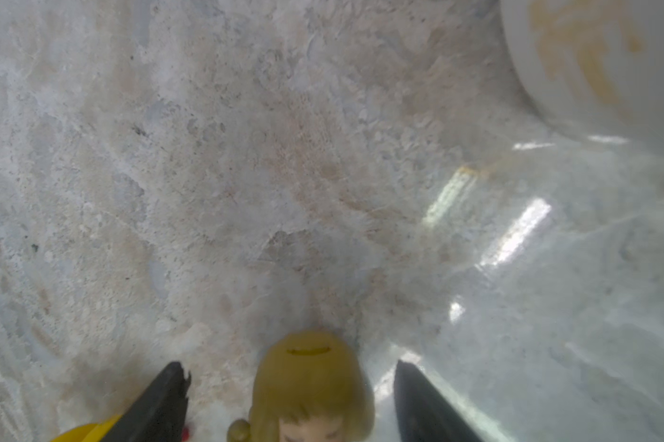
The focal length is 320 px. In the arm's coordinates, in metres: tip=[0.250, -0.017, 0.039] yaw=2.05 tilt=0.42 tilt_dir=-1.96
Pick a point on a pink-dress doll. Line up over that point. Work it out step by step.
Pink-dress doll: at (305, 410)
Where the gripper would land: (286, 379)
Gap right in the picture: about 0.007 m
Gap up in the picture: about -0.004 m
Picture right, in the arm's axes = (cos(yaw), sin(yaw)) = (cos(2.05), sin(2.05)) = (-0.461, 0.887)
Picture up, in the arm's axes = (-sin(yaw), cos(yaw)) = (-0.887, -0.461)
Move = gap right * picture right + gap up * picture up = 0.007 * (-0.461, 0.887) + (-0.004) * (-0.887, -0.461) = (0.000, 0.008) m
Target = tip + move = (0.250, -0.017) + (0.000, 0.008) = (0.250, -0.009) m
Length of the move = sqrt(0.000^2 + 0.008^2) = 0.008 m
Lined up to begin with (within 0.02 m)? 0.008 < 0.02, so yes
